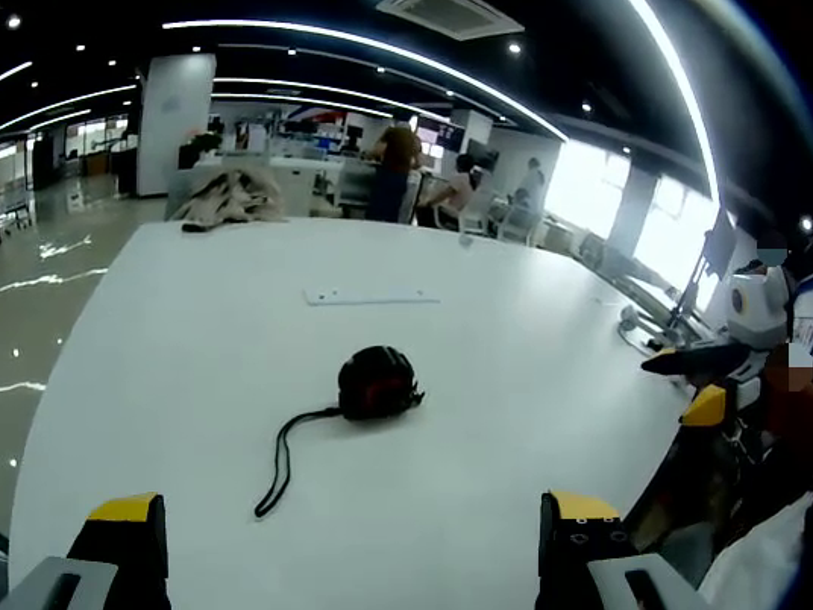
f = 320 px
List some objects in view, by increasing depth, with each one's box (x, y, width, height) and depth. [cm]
black tape measure: [255, 346, 170, 171]; 34.9 cm
white ruler: [305, 287, 136, 20]; 61.6 cm
beige jacket: [170, 168, 114, 63]; 95.4 cm

